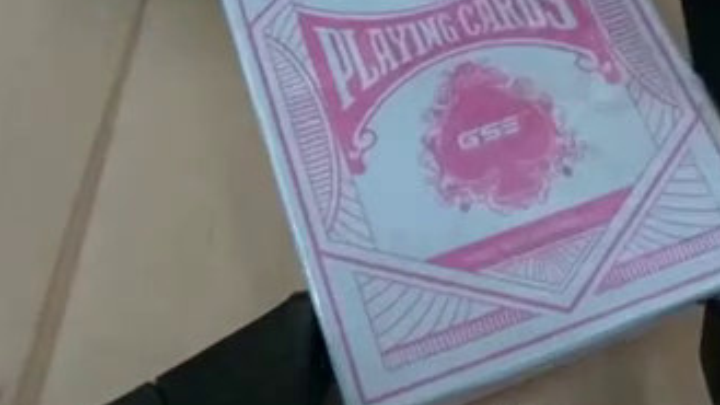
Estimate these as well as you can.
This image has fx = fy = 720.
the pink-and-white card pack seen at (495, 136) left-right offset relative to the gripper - Left 4mm.
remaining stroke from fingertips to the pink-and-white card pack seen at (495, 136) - 11mm.
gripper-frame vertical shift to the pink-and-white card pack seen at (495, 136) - Up 27mm.
